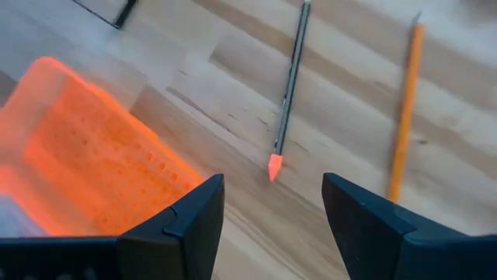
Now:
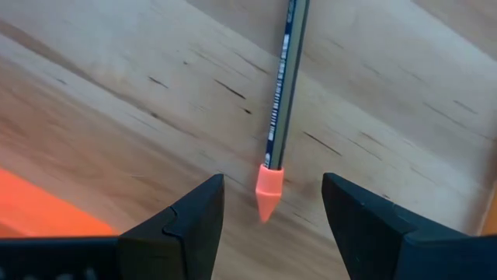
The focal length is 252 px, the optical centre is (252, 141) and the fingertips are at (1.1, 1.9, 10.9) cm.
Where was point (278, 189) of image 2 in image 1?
[279, 165]
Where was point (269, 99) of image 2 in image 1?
[277, 125]
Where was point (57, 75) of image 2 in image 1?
[191, 111]
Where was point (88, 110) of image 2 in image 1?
[201, 126]
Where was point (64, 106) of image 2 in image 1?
[191, 123]
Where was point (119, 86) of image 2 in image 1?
[215, 117]
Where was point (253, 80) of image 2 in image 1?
[271, 117]
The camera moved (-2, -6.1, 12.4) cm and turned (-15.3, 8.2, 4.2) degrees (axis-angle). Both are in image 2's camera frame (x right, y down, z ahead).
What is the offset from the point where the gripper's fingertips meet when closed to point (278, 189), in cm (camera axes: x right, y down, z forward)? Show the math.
In image 1: (279, 165)
Lens distortion: small
Corrected for the turn = (279, 165) rotated by (15.3, -8.2, -4.2) degrees = (242, 96)
Parallax in y = 96 - 189 = -93 px
Pixels from centre = 96 - 141 = -45 px
Depth = (focal length * move down - pixels from centre * move ahead) / parallax = (252 * (-6.1) - (-45) * 12.4) / (-93) = (-1537.2 - (-558)) / (-93) = -979.2 / (-93) = 10.5 cm
Right of the camera = (x - centre x) * depth / focal length = (278 - 252) * 10.5 / 252 = 1.1 cm
Down from the camera = (y - centre y) * depth / focal length = (189 - 141) * 10.5 / 252 = 2.0 cm
From the fingertips = (right, down, depth) - fingertips = (1.1, 2.0, 10.5) - (1.1, 1.9, 10.9) = (0.0, 0.1, -0.4) cm
Between the fingers? yes
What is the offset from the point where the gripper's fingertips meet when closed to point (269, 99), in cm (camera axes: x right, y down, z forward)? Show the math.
In image 1: (277, 125)
Lens distortion: small
Corrected for the turn = (277, 125) rotated by (15.3, -8.2, -4.2) degrees = (237, 54)
Parallax in y = 54 - 99 = -45 px
Pixels from centre = 54 - 141 = -87 px
Depth = (focal length * move down - pixels from centre * move ahead) / parallax = (252 * (-6.1) - (-87) * 12.4) / (-45) = (-1537.2 - (-1078.8)) / (-45) = -458.4 / (-45) = 10.2 cm
Right of the camera = (x - centre x) * depth / focal length = (269 - 252) * 10.2 / 252 = 0.7 cm
Down from the camera = (y - centre y) * depth / focal length = (99 - 141) * 10.2 / 252 = -1.7 cm
From the fingertips = (right, down, depth) - fingertips = (0.7, -1.7, 10.2) - (1.1, 1.9, 10.9) = (-0.4, -3.6, -0.7) cm
Between the fingers? no
